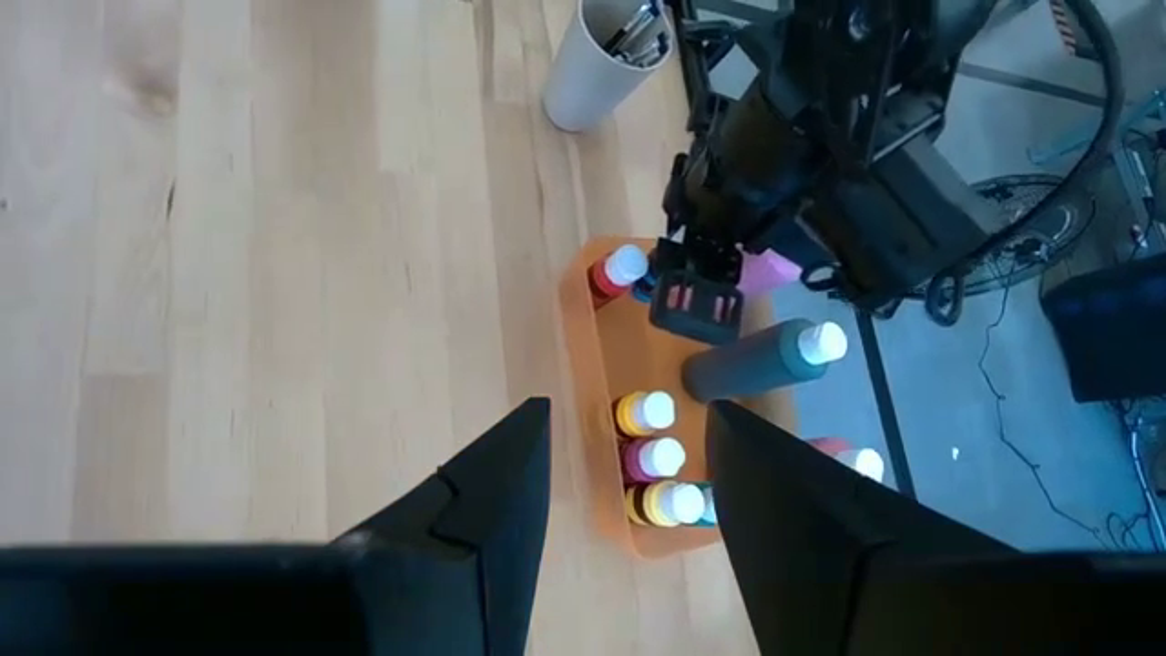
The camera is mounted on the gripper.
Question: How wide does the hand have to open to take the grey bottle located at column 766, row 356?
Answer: ~1.9 in.

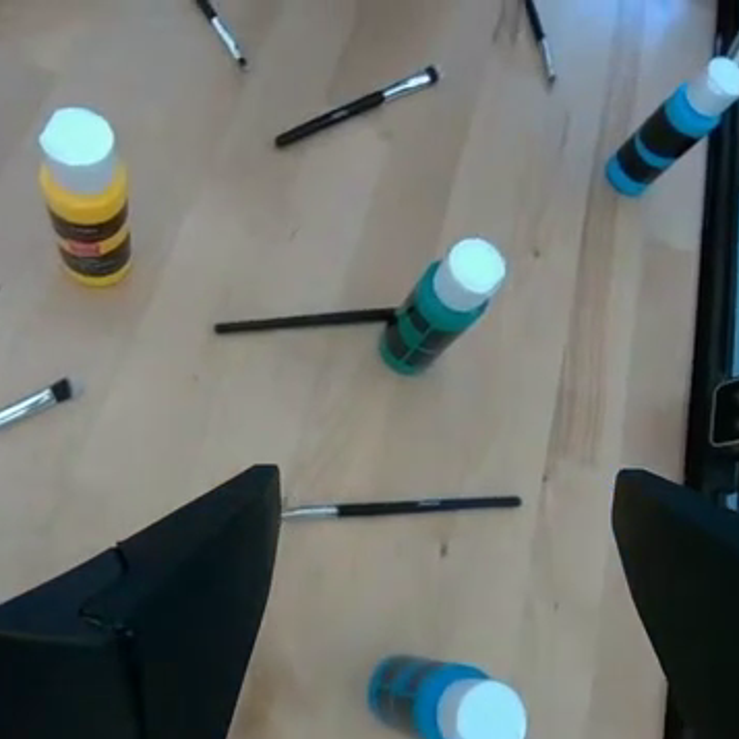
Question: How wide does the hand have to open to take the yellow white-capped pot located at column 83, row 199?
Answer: ~1.3 in.

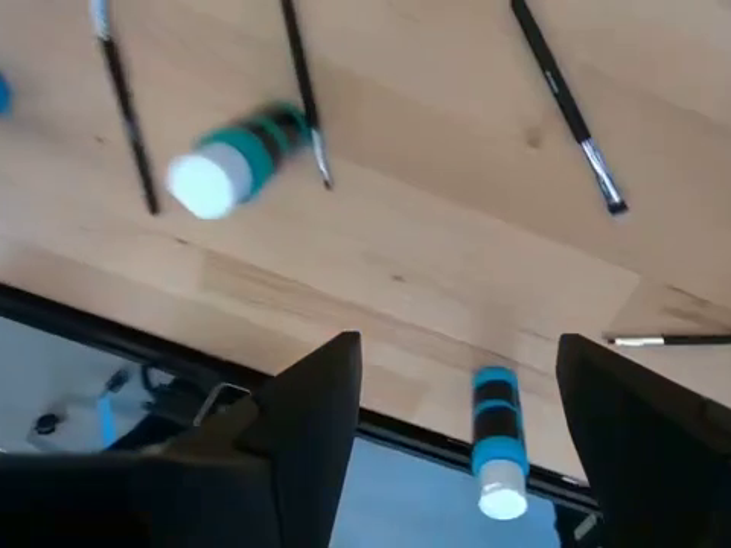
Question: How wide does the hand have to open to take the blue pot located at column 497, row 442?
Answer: ~1.3 in.

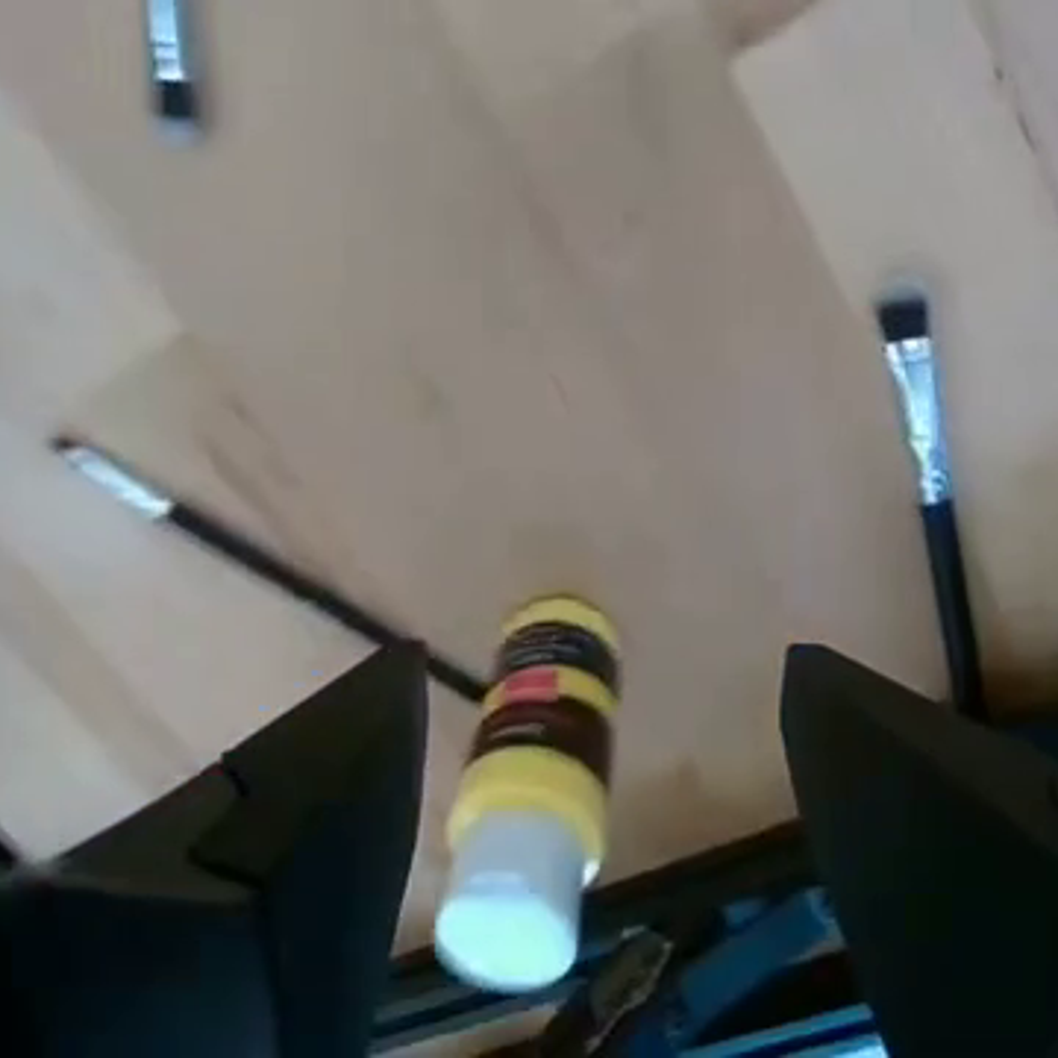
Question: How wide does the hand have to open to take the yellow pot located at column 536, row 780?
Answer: ~1.3 in.

